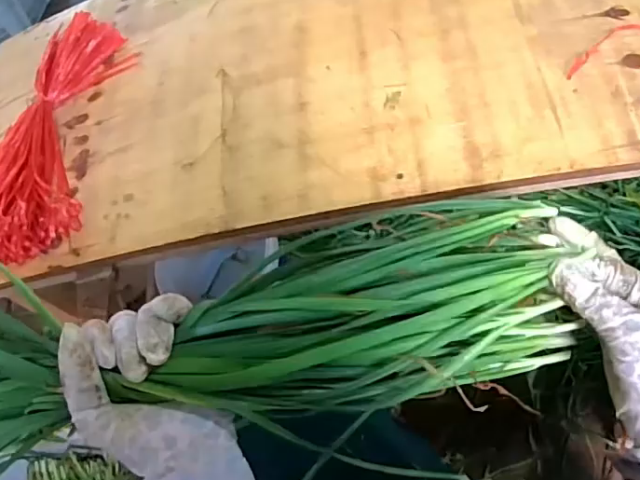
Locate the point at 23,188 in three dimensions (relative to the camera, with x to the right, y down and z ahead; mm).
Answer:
(-327, -60, 566)

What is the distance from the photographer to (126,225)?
0.528 meters

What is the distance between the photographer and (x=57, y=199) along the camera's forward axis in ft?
1.860

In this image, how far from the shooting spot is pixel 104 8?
29.87 inches

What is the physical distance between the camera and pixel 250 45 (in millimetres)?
601

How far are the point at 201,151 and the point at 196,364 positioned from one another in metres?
0.288

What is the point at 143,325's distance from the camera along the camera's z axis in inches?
11.91

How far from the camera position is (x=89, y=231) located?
1.773ft

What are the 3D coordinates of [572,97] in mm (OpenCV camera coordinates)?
(215, -128, 455)

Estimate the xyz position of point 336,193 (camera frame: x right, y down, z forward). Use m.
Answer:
(0.013, -0.038, 0.475)

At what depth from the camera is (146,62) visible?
0.645 metres

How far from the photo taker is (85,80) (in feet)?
2.182

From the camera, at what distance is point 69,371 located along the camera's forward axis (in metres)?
0.281

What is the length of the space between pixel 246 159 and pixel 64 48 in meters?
0.349
